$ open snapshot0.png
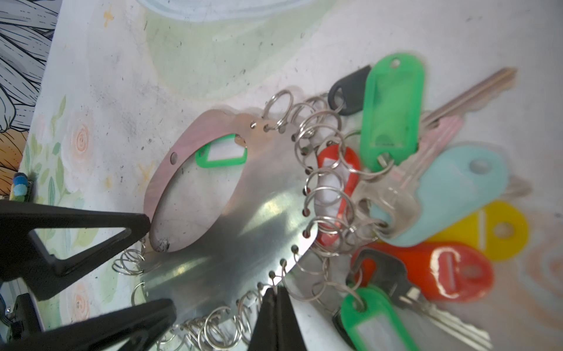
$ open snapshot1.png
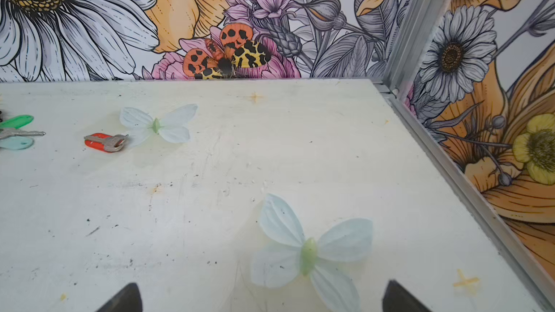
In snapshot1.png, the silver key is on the left.
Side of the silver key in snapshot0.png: right.
